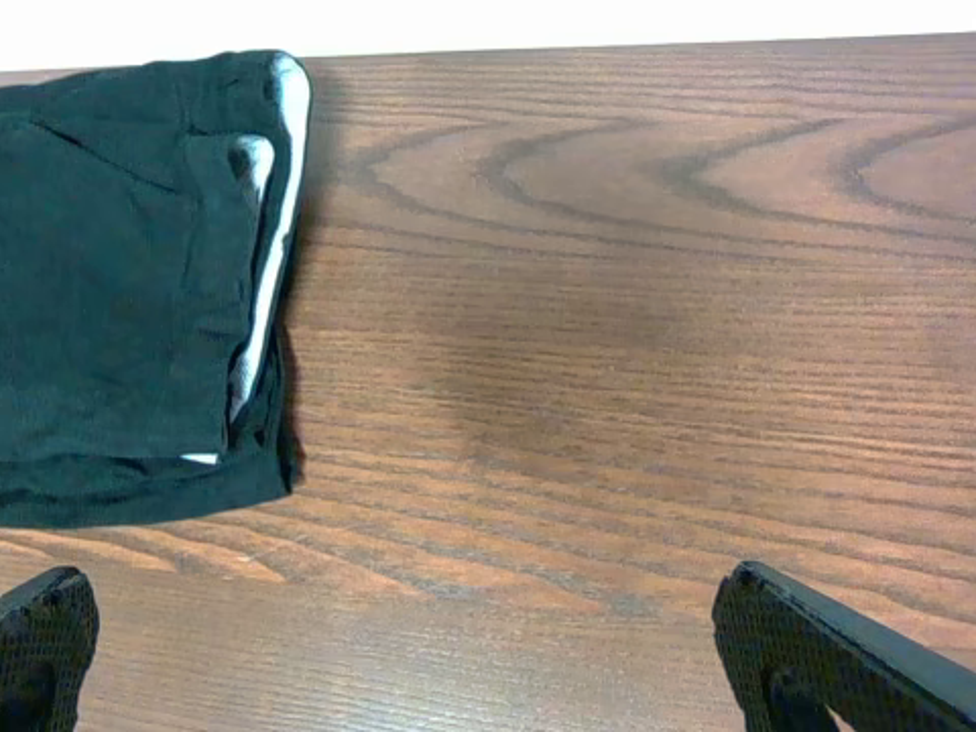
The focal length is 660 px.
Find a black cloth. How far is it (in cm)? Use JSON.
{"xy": [62, 332], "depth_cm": 35.7}
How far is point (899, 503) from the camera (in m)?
0.309
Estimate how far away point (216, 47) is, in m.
0.466
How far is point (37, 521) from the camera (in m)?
0.365
